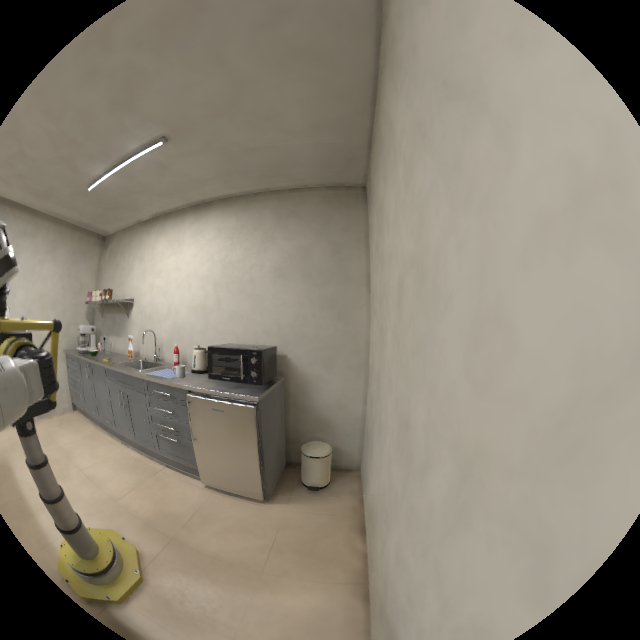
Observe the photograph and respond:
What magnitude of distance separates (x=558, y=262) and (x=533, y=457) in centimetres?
20.7

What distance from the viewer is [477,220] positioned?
27.6cm

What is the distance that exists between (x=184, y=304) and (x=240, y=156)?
152.0 cm

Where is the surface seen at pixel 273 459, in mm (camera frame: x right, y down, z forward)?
(-363, 1090, 1503)

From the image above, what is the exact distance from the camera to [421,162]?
471 millimetres

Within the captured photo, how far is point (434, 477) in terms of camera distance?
0.369 meters

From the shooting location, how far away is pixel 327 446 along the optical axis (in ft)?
5.332

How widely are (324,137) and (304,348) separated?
1.686m

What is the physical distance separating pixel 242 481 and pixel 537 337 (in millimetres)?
1783

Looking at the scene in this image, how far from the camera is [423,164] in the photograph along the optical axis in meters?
0.461

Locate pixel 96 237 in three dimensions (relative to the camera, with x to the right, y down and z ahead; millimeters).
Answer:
(-3503, -1293, 2106)

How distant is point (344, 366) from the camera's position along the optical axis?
1.843 meters

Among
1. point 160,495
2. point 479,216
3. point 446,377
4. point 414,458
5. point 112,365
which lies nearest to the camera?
point 479,216

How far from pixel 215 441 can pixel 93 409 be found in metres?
1.979

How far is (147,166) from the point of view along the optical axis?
1.235 meters

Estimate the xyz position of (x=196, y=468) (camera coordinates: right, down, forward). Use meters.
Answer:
(-1.001, 1.204, 1.356)

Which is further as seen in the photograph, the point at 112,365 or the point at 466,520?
the point at 112,365

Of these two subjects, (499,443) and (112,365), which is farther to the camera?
(112,365)

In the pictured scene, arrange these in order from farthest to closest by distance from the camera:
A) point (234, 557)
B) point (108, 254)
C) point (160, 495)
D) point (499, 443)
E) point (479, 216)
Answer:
point (108, 254)
point (160, 495)
point (234, 557)
point (479, 216)
point (499, 443)

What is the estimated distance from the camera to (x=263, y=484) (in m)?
1.318

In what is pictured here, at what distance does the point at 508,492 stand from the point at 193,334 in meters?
2.389

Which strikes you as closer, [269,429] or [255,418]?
[255,418]

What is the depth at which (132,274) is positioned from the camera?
215.6 cm
